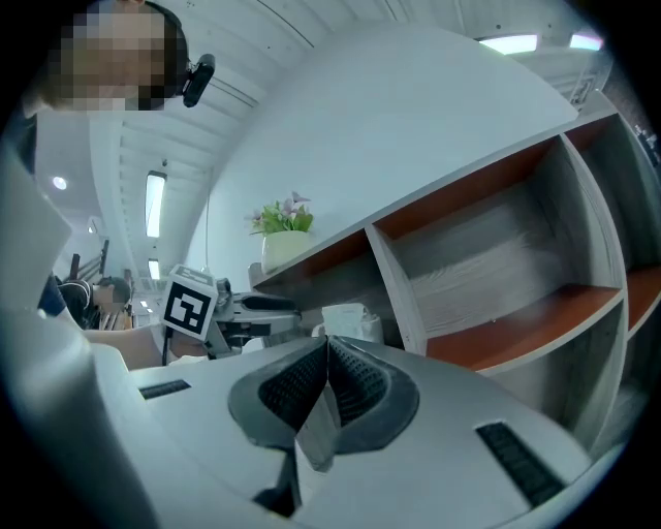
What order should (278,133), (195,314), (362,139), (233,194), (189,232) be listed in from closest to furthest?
(195,314) → (362,139) → (278,133) → (233,194) → (189,232)

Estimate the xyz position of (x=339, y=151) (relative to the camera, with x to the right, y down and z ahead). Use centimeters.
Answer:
(2.4, -31.8, 39.3)

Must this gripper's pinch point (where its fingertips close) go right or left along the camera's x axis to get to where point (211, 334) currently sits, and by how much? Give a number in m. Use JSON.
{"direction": "left", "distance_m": 0.144}

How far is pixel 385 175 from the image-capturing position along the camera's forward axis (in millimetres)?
315

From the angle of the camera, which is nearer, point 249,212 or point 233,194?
point 249,212

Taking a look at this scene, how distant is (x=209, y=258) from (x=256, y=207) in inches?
31.60

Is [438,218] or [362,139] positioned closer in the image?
[438,218]

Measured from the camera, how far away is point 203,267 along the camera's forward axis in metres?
1.132

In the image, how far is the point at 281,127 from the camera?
1.957 ft

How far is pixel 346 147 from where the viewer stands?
0.380 m

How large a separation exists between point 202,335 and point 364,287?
0.296 metres

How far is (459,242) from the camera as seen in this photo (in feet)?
0.756

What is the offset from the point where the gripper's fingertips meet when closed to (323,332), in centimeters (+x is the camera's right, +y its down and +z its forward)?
(-0.6, 7.8, 17.1)

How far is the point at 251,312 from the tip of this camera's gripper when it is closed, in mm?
146

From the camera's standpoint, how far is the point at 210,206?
1.202 m

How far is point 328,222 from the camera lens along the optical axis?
1.315 ft

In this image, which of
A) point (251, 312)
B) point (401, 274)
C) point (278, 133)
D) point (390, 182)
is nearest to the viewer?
point (251, 312)

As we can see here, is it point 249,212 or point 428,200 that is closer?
point 428,200

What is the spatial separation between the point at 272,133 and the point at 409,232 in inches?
33.05

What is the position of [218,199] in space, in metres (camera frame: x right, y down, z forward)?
(-0.903, -0.500, 1.048)

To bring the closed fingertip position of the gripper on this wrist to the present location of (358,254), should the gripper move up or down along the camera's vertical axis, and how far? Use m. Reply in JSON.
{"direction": "up", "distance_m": 0.069}

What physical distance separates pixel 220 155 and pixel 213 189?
46.1cm

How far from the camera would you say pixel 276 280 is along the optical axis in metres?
0.346

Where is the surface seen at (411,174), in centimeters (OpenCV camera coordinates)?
(17.0, -18.5, 28.2)

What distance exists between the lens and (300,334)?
15.98 inches

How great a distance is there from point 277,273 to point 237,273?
1.855 ft

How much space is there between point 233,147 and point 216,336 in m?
1.540
